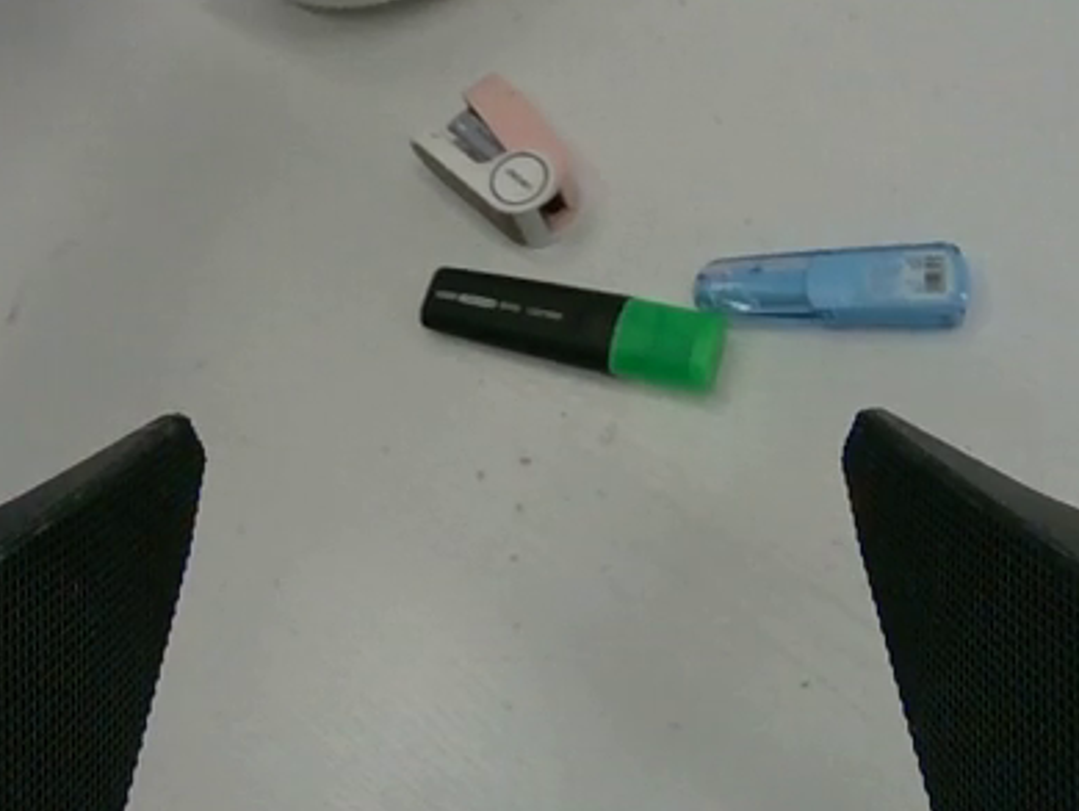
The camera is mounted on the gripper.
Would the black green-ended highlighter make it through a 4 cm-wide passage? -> yes
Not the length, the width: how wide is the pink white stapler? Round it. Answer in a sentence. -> That'd be about 4 cm.
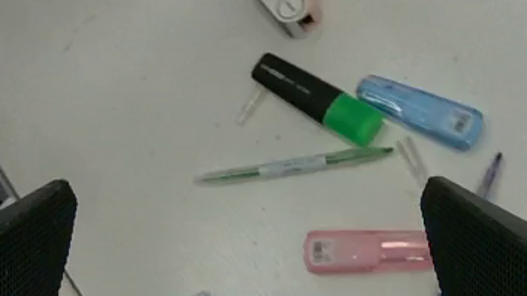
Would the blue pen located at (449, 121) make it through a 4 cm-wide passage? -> yes
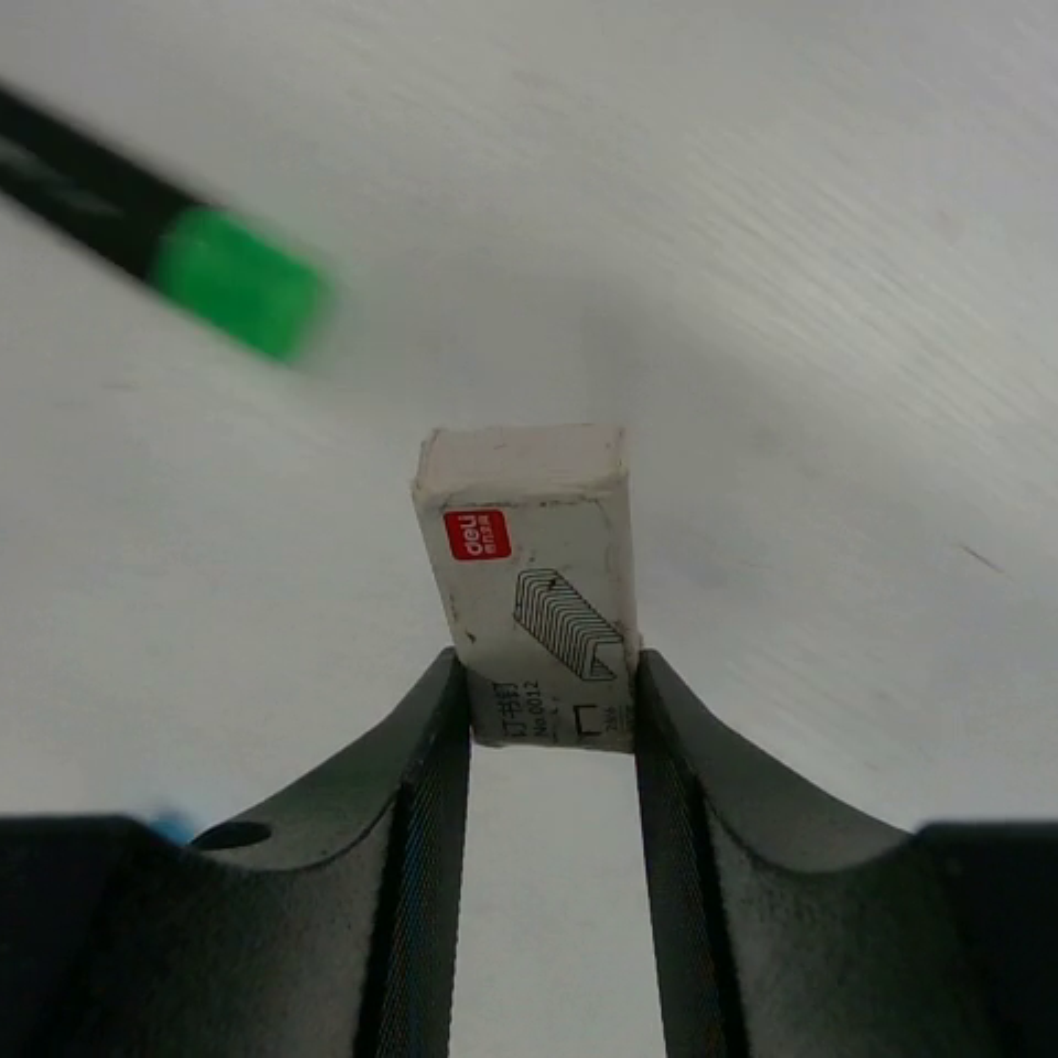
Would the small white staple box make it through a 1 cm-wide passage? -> no
